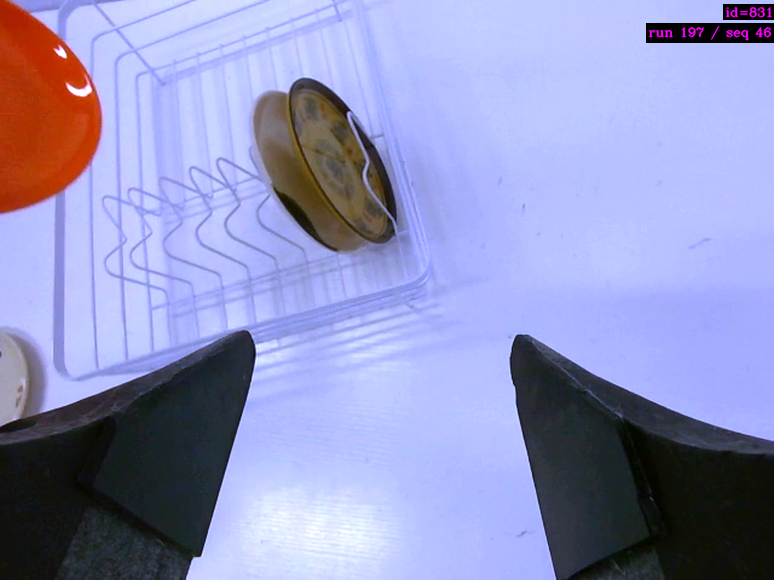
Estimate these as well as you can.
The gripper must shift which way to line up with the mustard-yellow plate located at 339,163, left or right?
Left

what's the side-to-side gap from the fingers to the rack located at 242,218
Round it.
0.16 metres left

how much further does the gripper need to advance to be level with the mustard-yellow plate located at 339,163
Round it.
0.26 metres

